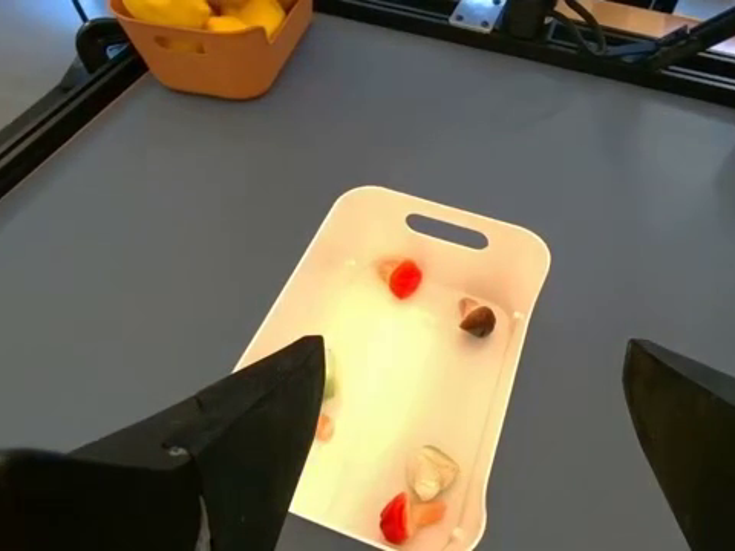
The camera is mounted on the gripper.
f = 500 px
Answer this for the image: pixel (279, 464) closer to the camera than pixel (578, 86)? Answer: yes
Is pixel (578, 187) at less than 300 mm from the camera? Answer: no
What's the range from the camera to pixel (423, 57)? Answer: 557 mm
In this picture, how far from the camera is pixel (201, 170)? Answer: 458 mm
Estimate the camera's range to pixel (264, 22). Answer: 487 mm
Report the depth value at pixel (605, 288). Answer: 369 mm
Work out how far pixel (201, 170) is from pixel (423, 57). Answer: 278 mm
